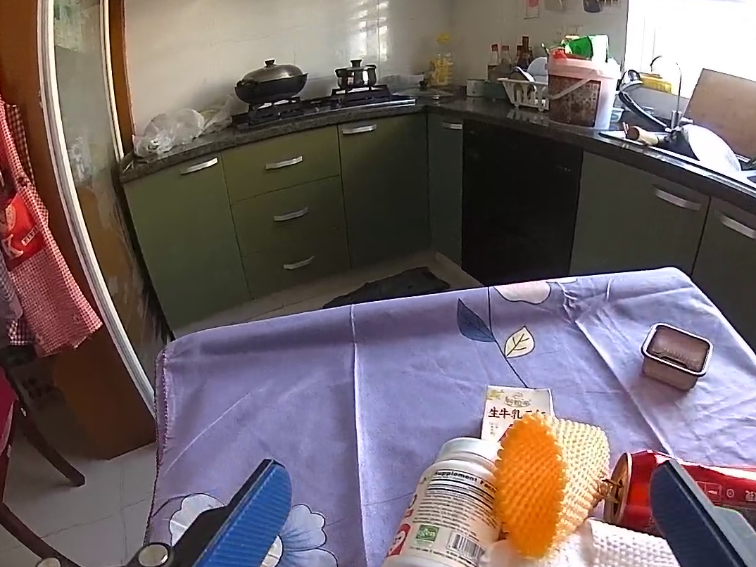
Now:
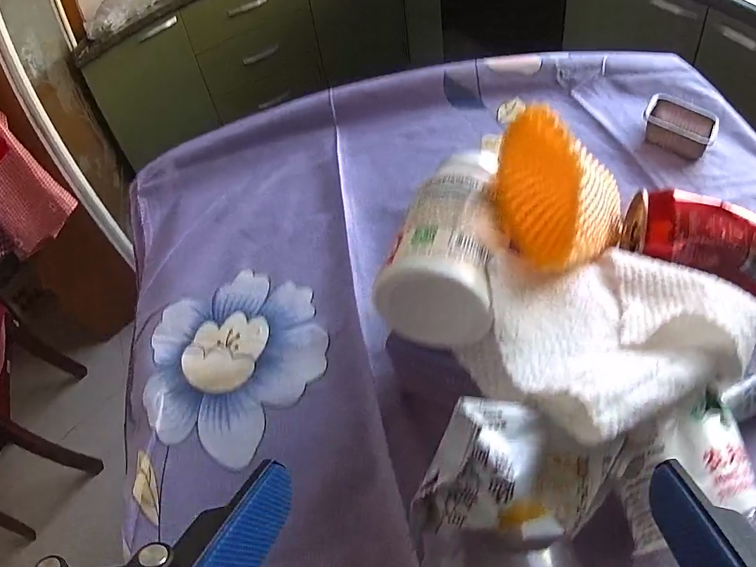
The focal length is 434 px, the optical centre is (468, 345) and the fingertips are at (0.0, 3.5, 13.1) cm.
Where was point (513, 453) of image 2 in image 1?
out of view
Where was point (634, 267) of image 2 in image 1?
[610, 538]
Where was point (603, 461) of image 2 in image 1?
out of view
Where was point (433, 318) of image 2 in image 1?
out of view
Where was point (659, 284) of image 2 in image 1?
[631, 554]
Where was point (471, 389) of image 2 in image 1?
out of view
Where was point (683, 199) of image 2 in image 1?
[665, 461]
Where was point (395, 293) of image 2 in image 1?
out of view
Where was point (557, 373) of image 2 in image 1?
out of view
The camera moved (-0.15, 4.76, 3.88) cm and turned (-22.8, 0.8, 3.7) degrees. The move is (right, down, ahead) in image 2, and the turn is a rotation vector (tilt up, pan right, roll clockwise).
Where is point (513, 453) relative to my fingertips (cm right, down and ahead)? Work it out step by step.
Same point in image 1: out of view, so can't triangulate
Depth by eye ≈ 13.2 cm
Right of the camera = (x - centre x) × depth / focal length = (513 - 468) × 13.2 / 434 = 1.4 cm
Down from the camera = (y - centre y) × depth / focal length = (453 - 345) × 13.2 / 434 = 3.3 cm
From the fingertips = (right, down, depth) - fingertips = (1.4, 3.3, 13.2) - (0.0, 3.5, 13.1) = (1.4, -0.2, 0.1) cm
Would closing now pinch that exact spot? yes
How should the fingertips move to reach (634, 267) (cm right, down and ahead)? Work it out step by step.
Same point in image 1: (610, 538)
Lens distortion: too large to triangulate
Depth by eye ≈ 19.1 cm
Right of the camera ≈ 7.8 cm
Down from the camera ≈ -3.6 cm
From the fingertips = (right, down, depth) - fingertips = (7.8, -3.6, 19.1) - (0.0, 3.5, 13.1) = (7.8, -7.1, 6.0) cm
Would closing now pinch that exact spot? no
